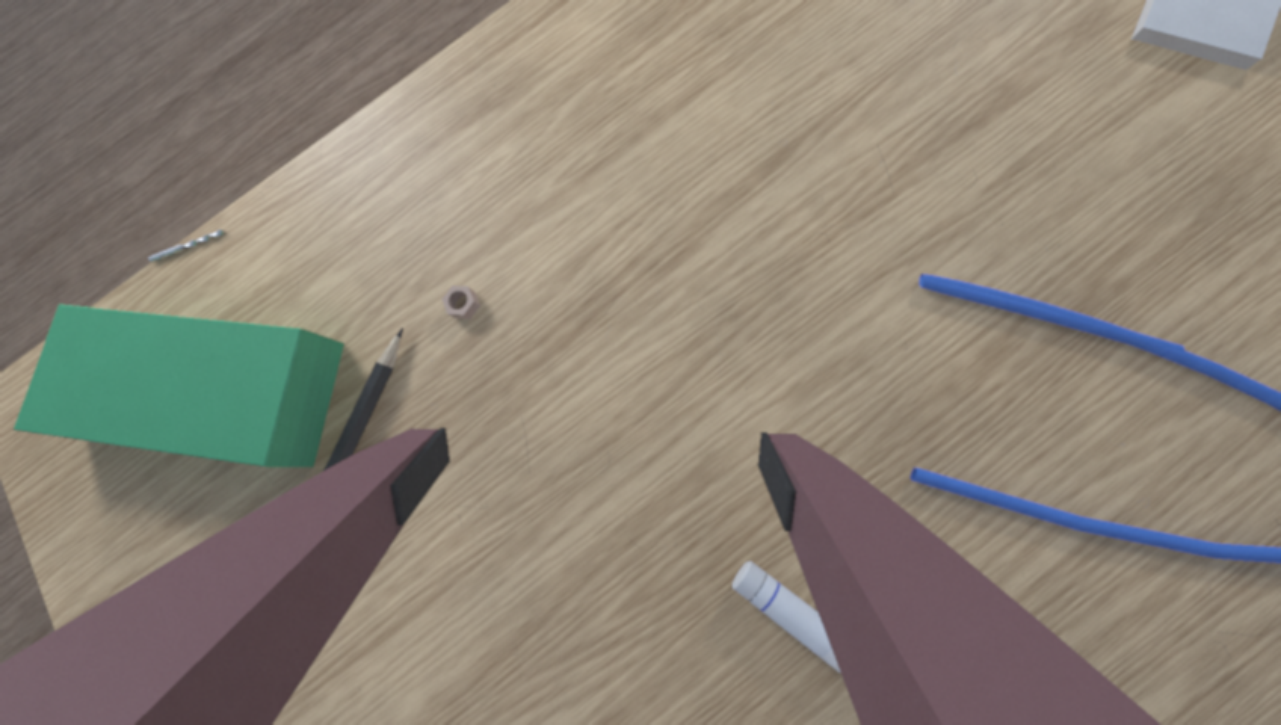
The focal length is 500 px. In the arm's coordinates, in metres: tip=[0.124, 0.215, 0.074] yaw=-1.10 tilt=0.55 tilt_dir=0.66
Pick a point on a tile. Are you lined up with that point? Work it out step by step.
Tile: at (1210, 27)
Spot straight below the gripper: (651, 457)
Error right in the image ~ 0.284 m
Error up in the image ~ 0.214 m
Image right, in the arm's axes = (cos(yaw), sin(yaw)) = (cos(-1.10), sin(-1.10)) = (0.454, -0.891)
Image up, in the arm's axes = (-sin(yaw), cos(yaw)) = (0.891, 0.454)
Move = error right * image right + error up * image up = 0.284 * (0.454, -0.891) + 0.214 * (0.891, 0.454) = (0.320, -0.156) m
Target = tip + move = (0.124, 0.215) + (0.320, -0.156) = (0.444, 0.059) m
Length of the move = sqrt(0.320**2 + (-0.156)**2) = 0.356 m
Lined up (within 0.02 m)? 0.356 >= 0.02, so no
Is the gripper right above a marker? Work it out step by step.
Marker: at (784, 609)
Spot straight below the gripper: (651, 457)
Error right in the image ~ 0.059 m
Error up in the image ~ -0.065 m
Image right, in the arm's axes = (cos(yaw), sin(yaw)) = (cos(-1.10), sin(-1.10)) = (0.454, -0.891)
Image up, in the arm's axes = (-sin(yaw), cos(yaw)) = (0.891, 0.454)
Move = error right * image right + error up * image up = 0.059 * (0.454, -0.891) + (-0.065) * (0.891, 0.454) = (-0.031, -0.082) m
Target = tip + move = (0.124, 0.215) + (-0.031, -0.082) = (0.093, 0.133) m
Length of the move = sqrt((-0.031)**2 + (-0.082)**2) = 0.088 m
Lined up (within 0.02 m)? 0.088 >= 0.02, so no
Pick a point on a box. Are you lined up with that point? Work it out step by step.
Box: at (183, 385)
Spot straight below the gripper: (651, 457)
Error right in the image ~ -0.235 m
Error up in the image ~ 0.033 m
Image right, in the arm's axes = (cos(yaw), sin(yaw)) = (cos(-1.10), sin(-1.10)) = (0.454, -0.891)
Image up, in the arm's axes = (-sin(yaw), cos(yaw)) = (0.891, 0.454)
Move = error right * image right + error up * image up = -0.235 * (0.454, -0.891) + 0.033 * (0.891, 0.454) = (-0.077, 0.224) m
Target = tip + move = (0.124, 0.215) + (-0.077, 0.224) = (0.047, 0.439) m
Length of the move = sqrt((-0.077)**2 + 0.224**2) = 0.237 m
Lined up (within 0.02 m)? 0.237 >= 0.02, so no
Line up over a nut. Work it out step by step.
Nut: at (452, 302)
Spot straight below the gripper: (651, 457)
Error right in the image ~ -0.111 m
Error up in the image ~ 0.082 m
Image right, in the arm's axes = (cos(yaw), sin(yaw)) = (cos(-1.10), sin(-1.10)) = (0.454, -0.891)
Image up, in the arm's axes = (-sin(yaw), cos(yaw)) = (0.891, 0.454)
Move = error right * image right + error up * image up = -0.111 * (0.454, -0.891) + 0.082 * (0.891, 0.454) = (0.023, 0.136) m
Target = tip + move = (0.124, 0.215) + (0.023, 0.136) = (0.147, 0.351) m
Length of the move = sqrt(0.023**2 + 0.136**2) = 0.138 m
Already lined up (within 0.02 m)? 0.138 >= 0.02, so no
